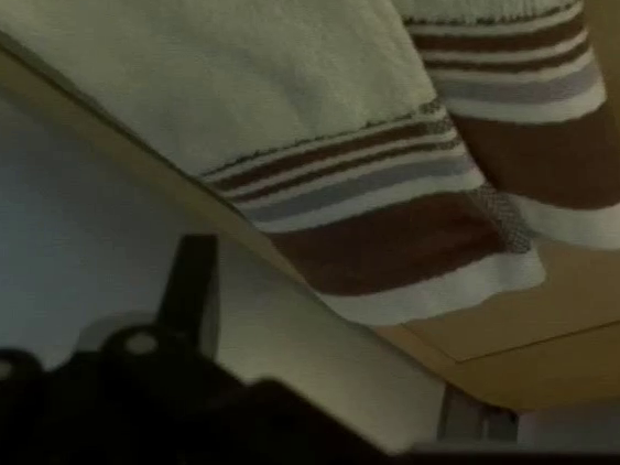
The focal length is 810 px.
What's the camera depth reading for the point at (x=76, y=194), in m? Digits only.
0.325
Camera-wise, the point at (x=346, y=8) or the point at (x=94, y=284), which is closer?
point at (x=346, y=8)
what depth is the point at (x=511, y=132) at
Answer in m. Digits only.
0.210
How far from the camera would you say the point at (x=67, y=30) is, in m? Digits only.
0.216
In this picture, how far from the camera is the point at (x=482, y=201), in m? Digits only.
0.236
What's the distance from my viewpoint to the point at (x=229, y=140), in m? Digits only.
0.240
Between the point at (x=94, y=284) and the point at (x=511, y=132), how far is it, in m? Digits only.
0.183
